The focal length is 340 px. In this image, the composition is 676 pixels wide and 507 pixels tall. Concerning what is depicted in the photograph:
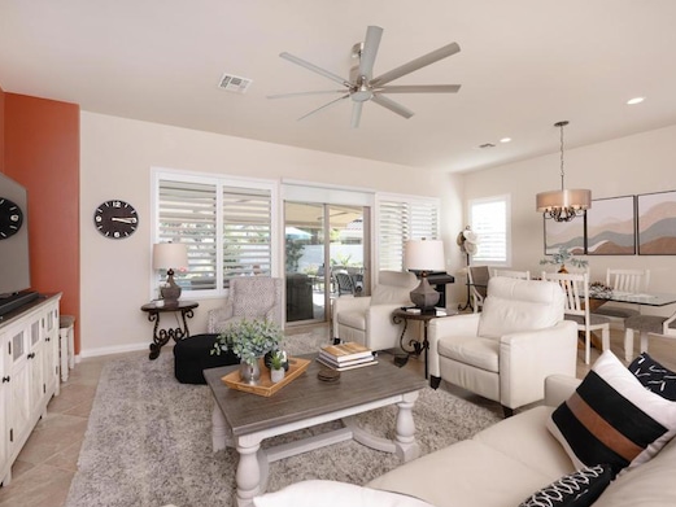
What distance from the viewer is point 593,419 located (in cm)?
128

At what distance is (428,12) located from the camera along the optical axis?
2.34 m

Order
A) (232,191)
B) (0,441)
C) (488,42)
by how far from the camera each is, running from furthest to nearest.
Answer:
(232,191) → (488,42) → (0,441)

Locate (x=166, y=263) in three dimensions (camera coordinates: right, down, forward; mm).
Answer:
(-1958, 117, 3689)

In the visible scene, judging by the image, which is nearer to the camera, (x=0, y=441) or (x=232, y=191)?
(x=0, y=441)

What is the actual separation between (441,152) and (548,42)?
2958 millimetres

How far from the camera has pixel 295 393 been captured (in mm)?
1843

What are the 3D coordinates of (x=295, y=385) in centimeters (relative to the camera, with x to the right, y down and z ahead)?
(-26, 76, 195)

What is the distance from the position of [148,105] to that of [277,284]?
2488 millimetres

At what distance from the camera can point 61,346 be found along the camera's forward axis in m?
2.99

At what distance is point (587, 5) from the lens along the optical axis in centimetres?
239

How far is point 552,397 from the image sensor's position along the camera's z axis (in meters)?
1.77

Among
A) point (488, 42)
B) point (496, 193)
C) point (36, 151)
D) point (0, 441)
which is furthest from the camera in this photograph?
point (496, 193)

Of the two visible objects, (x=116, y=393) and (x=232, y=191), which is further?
(x=232, y=191)

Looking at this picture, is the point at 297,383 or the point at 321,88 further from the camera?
the point at 321,88

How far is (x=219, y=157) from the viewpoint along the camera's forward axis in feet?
14.8

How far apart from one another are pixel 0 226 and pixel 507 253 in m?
7.00

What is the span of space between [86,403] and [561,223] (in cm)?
666

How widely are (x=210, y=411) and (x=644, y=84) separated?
4.97 metres

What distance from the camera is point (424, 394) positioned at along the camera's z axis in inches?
113

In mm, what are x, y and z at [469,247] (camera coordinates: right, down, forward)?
(2516, -130, 6890)

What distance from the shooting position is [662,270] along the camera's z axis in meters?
4.89

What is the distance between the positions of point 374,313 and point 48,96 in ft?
13.5
